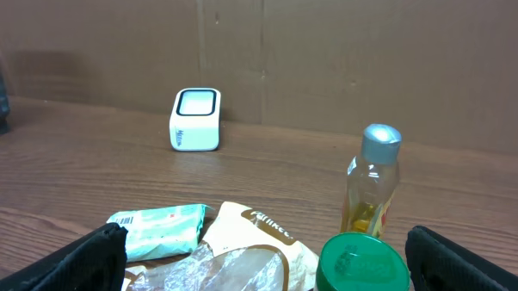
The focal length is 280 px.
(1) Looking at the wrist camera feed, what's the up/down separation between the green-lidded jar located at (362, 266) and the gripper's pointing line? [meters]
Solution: down 0.102 meters
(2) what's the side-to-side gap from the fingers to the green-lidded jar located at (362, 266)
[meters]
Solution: right 0.066 meters
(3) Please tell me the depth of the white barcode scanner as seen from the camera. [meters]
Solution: approx. 0.505 meters
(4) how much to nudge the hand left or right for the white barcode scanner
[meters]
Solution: left 0.145 meters
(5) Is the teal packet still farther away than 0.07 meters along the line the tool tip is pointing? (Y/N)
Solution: Y
